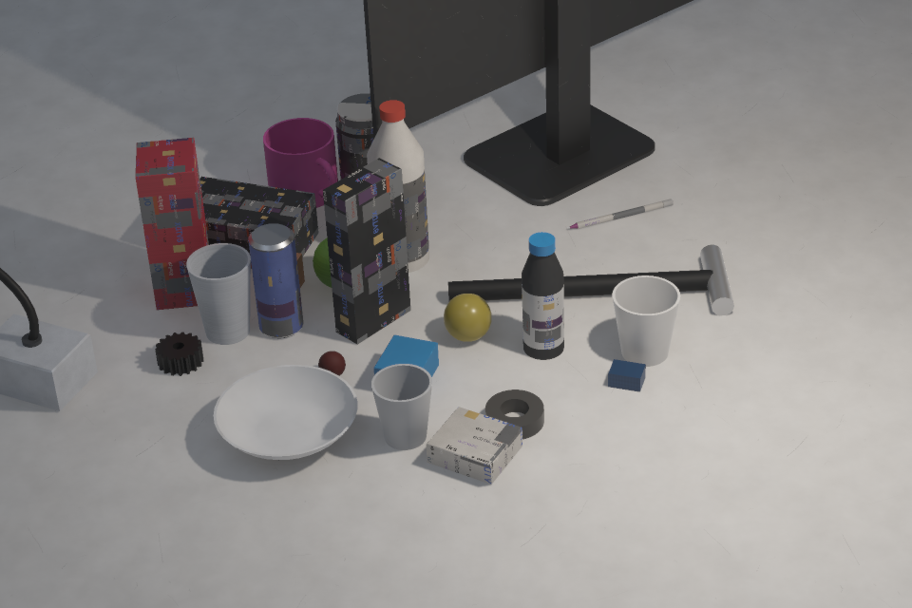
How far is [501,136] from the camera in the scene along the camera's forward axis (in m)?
2.665

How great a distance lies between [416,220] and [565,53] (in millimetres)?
310

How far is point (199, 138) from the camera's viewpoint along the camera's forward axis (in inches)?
106.71

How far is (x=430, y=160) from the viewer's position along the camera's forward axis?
264.2 cm

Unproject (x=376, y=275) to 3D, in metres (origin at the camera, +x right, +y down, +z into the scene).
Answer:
(-0.092, -0.033, 2.293)

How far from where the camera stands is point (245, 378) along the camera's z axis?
2222 mm

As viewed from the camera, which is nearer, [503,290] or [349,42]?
[503,290]

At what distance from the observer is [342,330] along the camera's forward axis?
2326mm

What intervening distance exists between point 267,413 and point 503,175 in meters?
0.546

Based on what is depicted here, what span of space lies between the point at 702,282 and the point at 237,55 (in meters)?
0.883

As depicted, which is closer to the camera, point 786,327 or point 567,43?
point 786,327

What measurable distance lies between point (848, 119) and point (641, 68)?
312 mm

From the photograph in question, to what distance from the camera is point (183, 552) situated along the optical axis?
6.705 ft

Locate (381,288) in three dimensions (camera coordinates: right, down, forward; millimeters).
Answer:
(-87, -18, 2309)

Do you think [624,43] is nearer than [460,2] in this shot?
No

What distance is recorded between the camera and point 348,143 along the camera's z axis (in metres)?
2.521

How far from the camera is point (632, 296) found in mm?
2274
